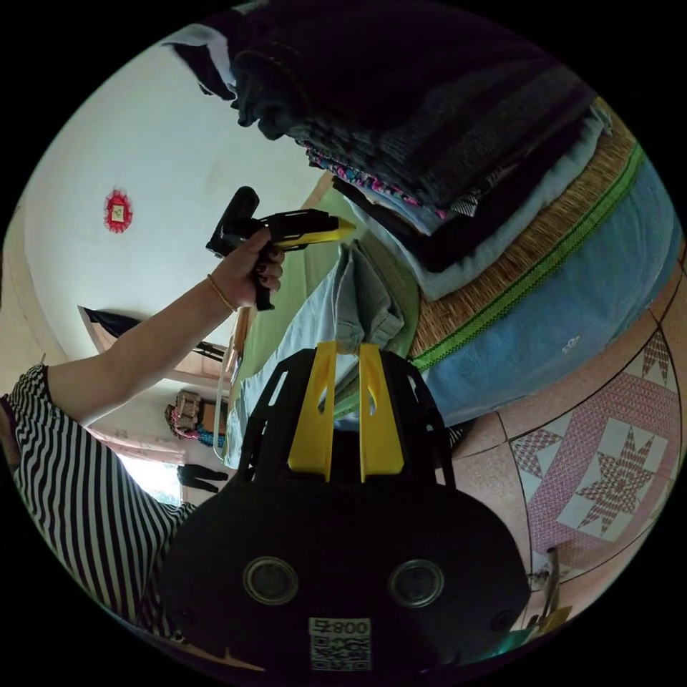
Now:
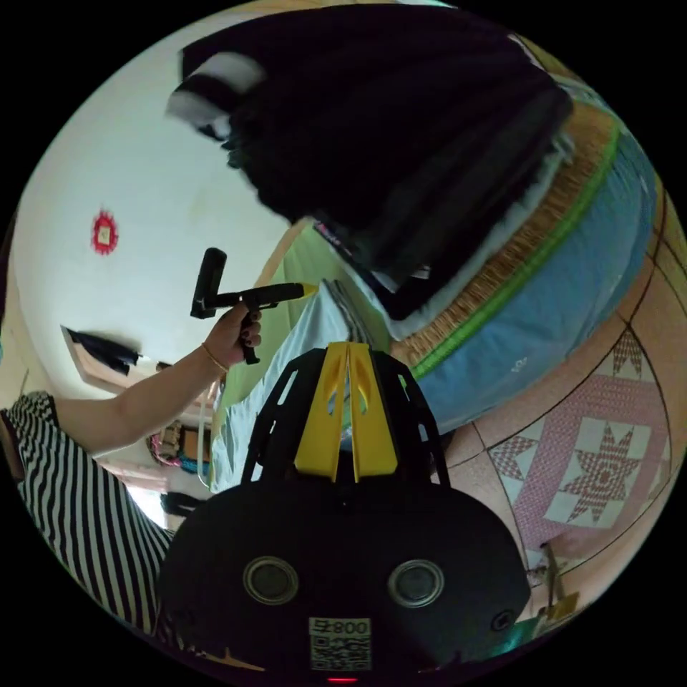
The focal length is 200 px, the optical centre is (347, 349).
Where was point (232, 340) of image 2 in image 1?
moved
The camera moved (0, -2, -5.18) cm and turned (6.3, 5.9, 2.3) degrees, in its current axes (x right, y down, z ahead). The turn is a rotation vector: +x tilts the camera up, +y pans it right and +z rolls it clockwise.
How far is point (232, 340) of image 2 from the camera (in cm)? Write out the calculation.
Same point in image 1: it moved, so can't triangulate
Depth by eye ≈ 29.8 cm
